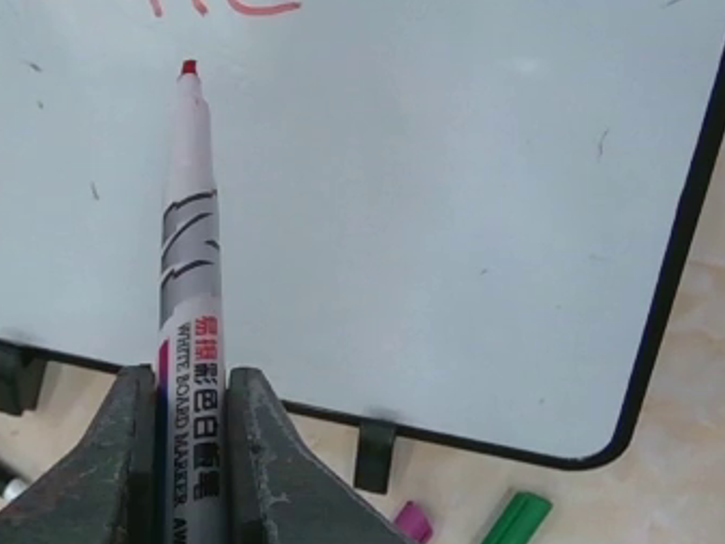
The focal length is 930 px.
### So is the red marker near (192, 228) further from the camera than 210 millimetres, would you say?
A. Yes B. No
B.

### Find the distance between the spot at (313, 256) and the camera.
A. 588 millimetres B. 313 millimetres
B.

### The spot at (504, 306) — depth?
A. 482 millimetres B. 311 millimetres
B.

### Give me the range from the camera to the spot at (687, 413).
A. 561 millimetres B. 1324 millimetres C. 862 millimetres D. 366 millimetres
D.

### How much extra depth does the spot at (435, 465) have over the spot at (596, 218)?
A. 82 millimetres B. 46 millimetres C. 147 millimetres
A.

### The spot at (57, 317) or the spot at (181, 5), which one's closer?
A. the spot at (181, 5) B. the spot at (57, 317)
A.

